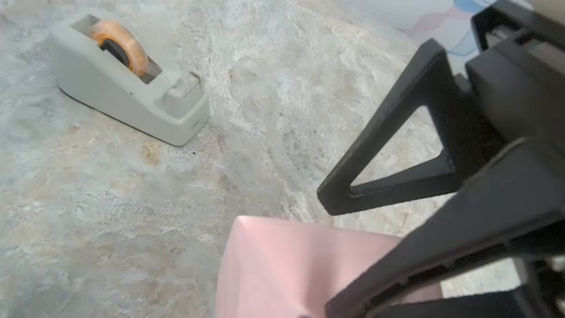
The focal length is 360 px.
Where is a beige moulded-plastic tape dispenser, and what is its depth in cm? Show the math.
Location: (129, 79)
Edge pixels: (103, 113), (146, 50)
Size in the image = sqrt((146 - 103)^2 + (113 - 50)^2) = 76 px
Real size ≈ 6.1 cm
Depth = focal length * real size / size in the image = 360 * 6.1 / 76 = 28.9 cm
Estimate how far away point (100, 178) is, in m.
0.273
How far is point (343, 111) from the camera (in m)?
0.402
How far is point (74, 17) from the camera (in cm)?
28.9
